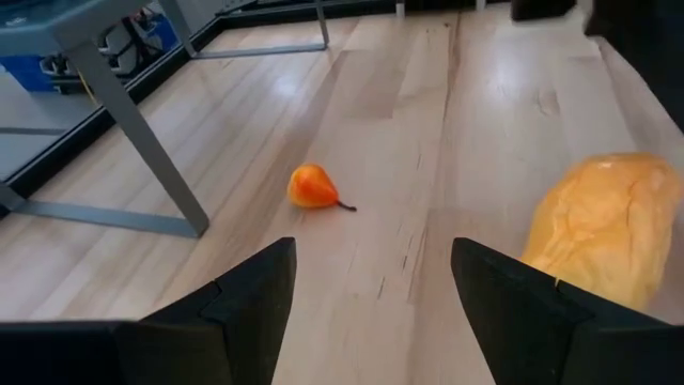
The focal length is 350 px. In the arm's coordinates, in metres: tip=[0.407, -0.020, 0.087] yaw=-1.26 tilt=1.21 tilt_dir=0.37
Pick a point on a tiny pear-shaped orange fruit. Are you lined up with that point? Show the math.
Tiny pear-shaped orange fruit: pixel (312, 191)
Where the gripper would land if lowered vertically: (394, 374)
Gap right in the image ≈ -0.045 m
Gap up in the image ≈ 0.116 m
Image right, in the arm's axes = (cos(yaw), sin(yaw)) = (cos(-1.26), sin(-1.26)) = (0.306, -0.952)
Image up, in the arm's axes = (-sin(yaw), cos(yaw)) = (0.952, 0.306)
Move = gap right × image right + gap up × image up = -0.045 × (0.306, -0.952) + 0.116 × (0.952, 0.306) = (0.097, 0.078) m
Target = tip + move = (0.407, -0.020) + (0.097, 0.078) = (0.504, 0.058) m
Length of the move = √(0.097² + 0.078²) = 0.124 m
Lined up (within 0.02 m)? 0.124 ≥ 0.02, so no
